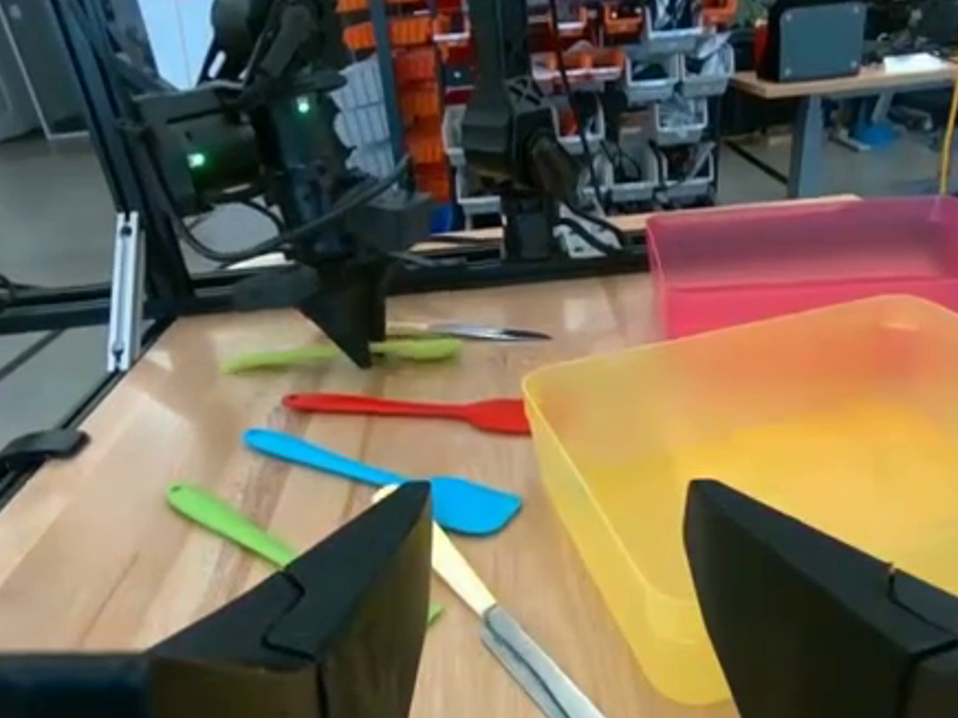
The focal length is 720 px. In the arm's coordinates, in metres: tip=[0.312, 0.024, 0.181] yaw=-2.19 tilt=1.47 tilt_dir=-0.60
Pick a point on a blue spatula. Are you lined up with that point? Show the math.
Blue spatula: pixel (472, 507)
Spot straight below the gripper: below the picture
Gap right in the picture ≈ -0.042 m
Gap up in the picture ≈ 0.239 m
Picture right, in the arm's axes = (cos(yaw), sin(yaw)) = (cos(-2.19), sin(-2.19)) = (-0.580, -0.814)
Picture up, in the arm's axes = (-sin(yaw), cos(yaw)) = (0.814, -0.580)
Move = gap right × picture right + gap up × picture up = -0.042 × (-0.580, -0.814) + 0.239 × (0.814, -0.580) = (0.219, -0.104) m
Target = tip + move = (0.312, 0.024) + (0.219, -0.104) = (0.531, -0.080) m
Length of the move = √(0.219² + (-0.104)²) = 0.242 m
Lined up (within 0.02 m)? 0.242 ≥ 0.02, so no
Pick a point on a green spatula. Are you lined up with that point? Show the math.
Green spatula: pixel (192, 503)
Spot straight below the gripper: below the picture
Gap right in the picture ≈ -0.209 m
Gap up in the picture ≈ 0.261 m
Picture right, in the arm's axes = (cos(yaw), sin(yaw)) = (cos(-2.19), sin(-2.19)) = (-0.580, -0.814)
Picture up, in the arm's axes = (-sin(yaw), cos(yaw)) = (0.814, -0.580)
Move = gap right × picture right + gap up × picture up = -0.209 × (-0.580, -0.814) + 0.261 × (0.814, -0.580) = (0.334, 0.019) m
Target = tip + move = (0.312, 0.024) + (0.334, 0.019) = (0.646, 0.043) m
Length of the move = √(0.334² + 0.019²) = 0.335 m
Lined up (within 0.02 m)? 0.335 ≥ 0.02, so no
